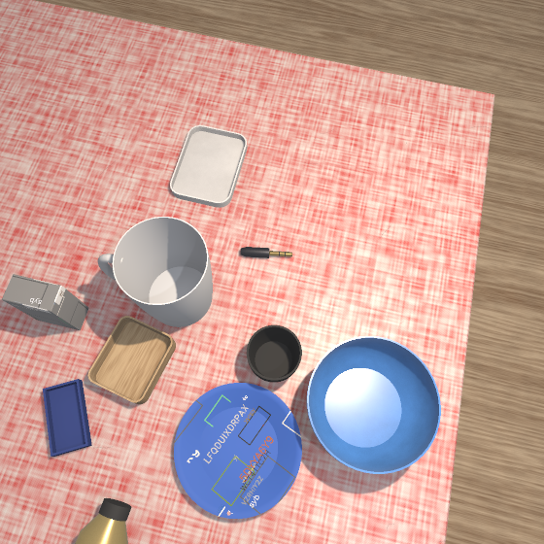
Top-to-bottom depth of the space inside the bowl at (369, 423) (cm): 5.9
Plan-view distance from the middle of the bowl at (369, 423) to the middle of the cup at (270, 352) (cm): 11.7
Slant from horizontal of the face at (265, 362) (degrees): 0
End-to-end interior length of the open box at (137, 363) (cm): 8.1
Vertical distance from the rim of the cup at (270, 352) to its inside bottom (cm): 4.6
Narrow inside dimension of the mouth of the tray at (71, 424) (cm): 3.6
